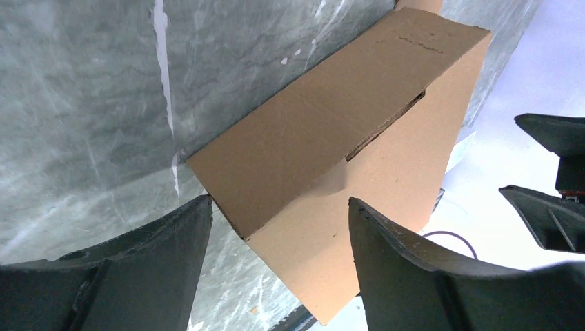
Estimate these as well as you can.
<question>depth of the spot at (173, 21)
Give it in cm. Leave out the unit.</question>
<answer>12.1</answer>
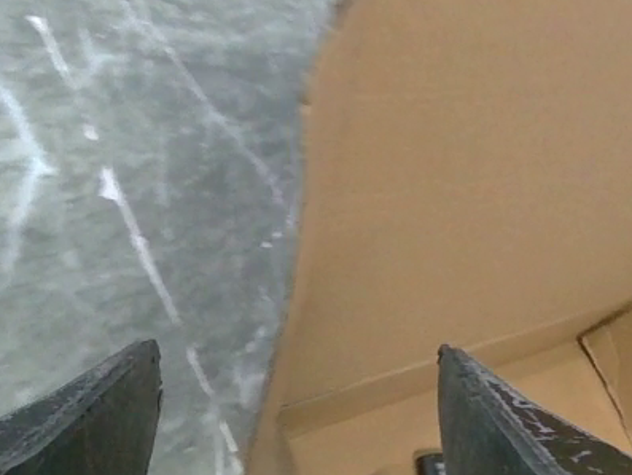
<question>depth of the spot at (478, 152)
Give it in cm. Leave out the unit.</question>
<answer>25.7</answer>
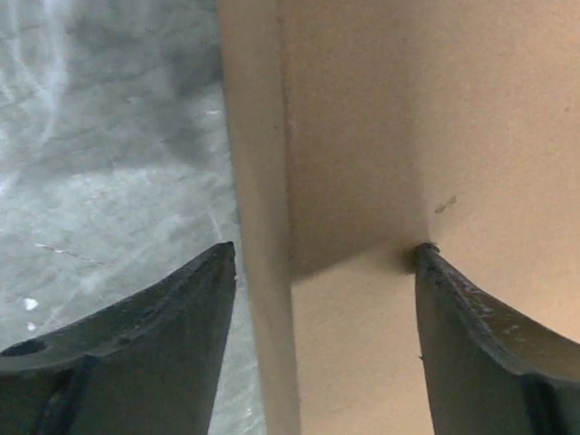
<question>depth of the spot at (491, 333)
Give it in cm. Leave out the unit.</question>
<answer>8.2</answer>
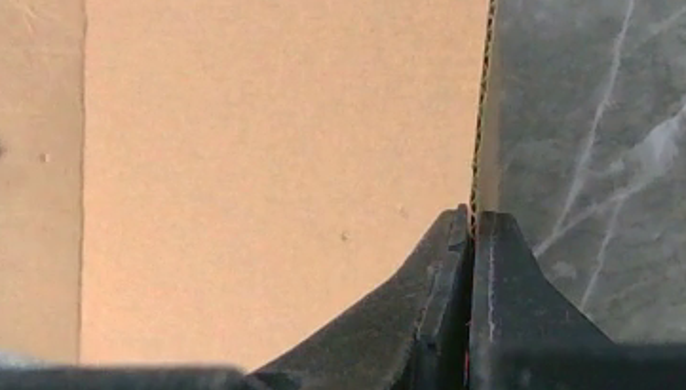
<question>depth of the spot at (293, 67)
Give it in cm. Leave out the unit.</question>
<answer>26.5</answer>
